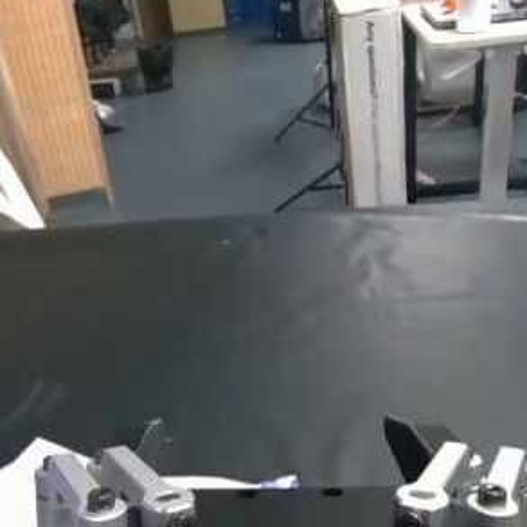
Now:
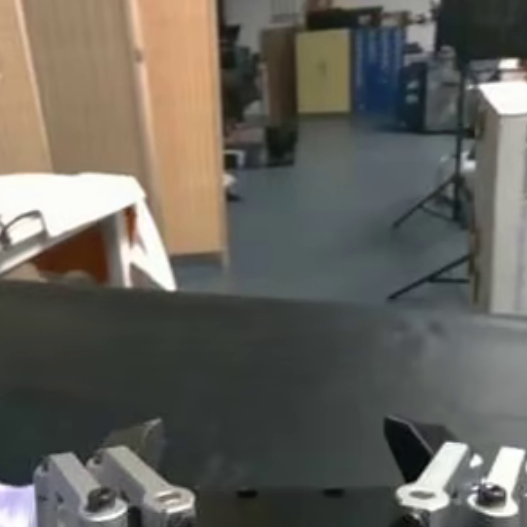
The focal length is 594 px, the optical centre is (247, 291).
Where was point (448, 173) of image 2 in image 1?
[323, 81]
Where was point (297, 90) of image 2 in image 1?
[169, 8]
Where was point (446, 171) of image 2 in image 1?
[321, 79]
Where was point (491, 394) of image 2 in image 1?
[302, 285]
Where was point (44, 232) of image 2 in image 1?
out of view
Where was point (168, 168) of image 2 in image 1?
[30, 103]
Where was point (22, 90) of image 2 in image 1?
out of view
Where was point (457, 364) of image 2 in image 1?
[275, 261]
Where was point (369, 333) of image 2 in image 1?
[198, 244]
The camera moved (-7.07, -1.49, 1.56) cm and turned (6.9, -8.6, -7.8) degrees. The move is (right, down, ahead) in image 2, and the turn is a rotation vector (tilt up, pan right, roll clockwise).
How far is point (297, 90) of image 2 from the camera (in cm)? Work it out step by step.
Same point in image 1: (169, 8)
Lens distortion: small
Without the rotation = (169, 8) rotated by (-6.9, 8.6, 7.8) degrees = (292, 91)
Parallax in x = 292 - 297 = -5 px, too small to triangulate
Depth ≈ 748.7 cm
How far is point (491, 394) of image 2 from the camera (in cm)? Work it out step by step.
Same point in image 1: (302, 285)
Lens distortion: small
Without the rotation = (302, 285) rotated by (-6.9, 8.6, 7.8) degrees = (390, 372)
Parallax in x = 390 - 491 = -101 px
Pixels from centre = 390 - 247 = 143 px
Depth = (focal length * move right - pixels from centre * move ahead) / parallax = (594 * (-7.07) - 143 * 1.56) / (-101) = (-4199.58 - 223.08) / (-101) = -4422.66 / (-101) = 43.8 cm
